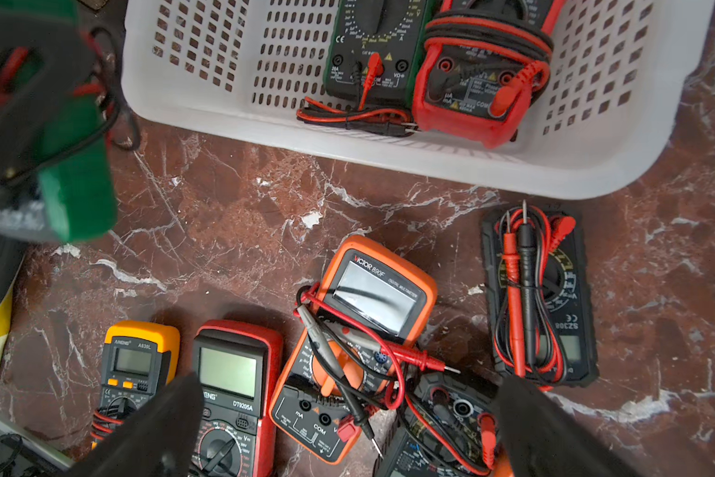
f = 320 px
Input: If the dark green meter at (375, 15) were knocked directly away from the red meter at (492, 48), would it slide toward the left or right edge of the picture?
Output: left
Input: Turn the photo upside down with a half-turn. Is the orange meter at (375, 296) then to the left or right of the red meter at (492, 48)?
Output: right
